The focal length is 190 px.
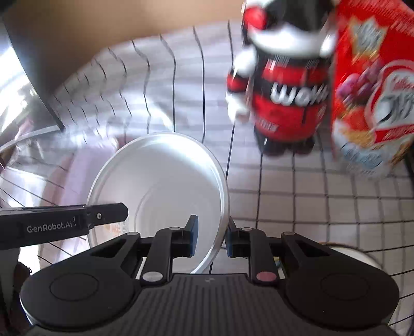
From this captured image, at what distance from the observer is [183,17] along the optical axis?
197 millimetres

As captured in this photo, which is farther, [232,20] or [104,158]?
[104,158]

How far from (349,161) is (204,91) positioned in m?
0.227

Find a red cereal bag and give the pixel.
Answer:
(372, 98)

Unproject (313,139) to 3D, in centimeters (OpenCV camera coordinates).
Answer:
(14.9, -5.2, 24.7)

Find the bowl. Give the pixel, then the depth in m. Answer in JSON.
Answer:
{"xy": [160, 186], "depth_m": 0.148}

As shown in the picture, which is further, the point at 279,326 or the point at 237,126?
the point at 237,126

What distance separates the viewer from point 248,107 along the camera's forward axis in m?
0.193

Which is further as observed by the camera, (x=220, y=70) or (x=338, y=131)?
(x=220, y=70)

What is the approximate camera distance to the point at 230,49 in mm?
243

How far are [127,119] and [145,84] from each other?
0.071 metres

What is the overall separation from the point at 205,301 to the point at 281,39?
17.0cm

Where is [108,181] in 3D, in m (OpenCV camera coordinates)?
(-0.082, 0.005, 0.141)

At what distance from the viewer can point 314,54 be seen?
119mm

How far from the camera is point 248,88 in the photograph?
18.1 centimetres

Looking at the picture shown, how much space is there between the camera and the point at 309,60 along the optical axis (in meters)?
0.126

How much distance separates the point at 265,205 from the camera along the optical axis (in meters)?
0.235

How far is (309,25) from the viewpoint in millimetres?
94

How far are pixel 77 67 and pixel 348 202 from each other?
1.679 ft
